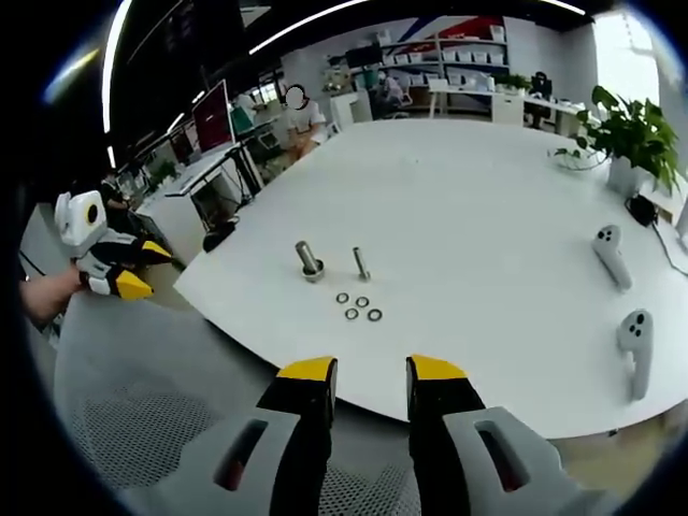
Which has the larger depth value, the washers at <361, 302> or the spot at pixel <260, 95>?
the spot at pixel <260, 95>
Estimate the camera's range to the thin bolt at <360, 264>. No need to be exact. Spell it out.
thirty-two centimetres
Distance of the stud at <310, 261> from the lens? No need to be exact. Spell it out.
thirty-four centimetres
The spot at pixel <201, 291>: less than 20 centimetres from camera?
no
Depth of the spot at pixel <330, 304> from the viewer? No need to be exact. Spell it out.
thirty-two centimetres
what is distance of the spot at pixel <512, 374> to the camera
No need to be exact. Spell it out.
nineteen centimetres
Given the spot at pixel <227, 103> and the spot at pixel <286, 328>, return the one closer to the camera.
the spot at pixel <286, 328>
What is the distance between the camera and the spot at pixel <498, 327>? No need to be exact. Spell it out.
twenty-three centimetres
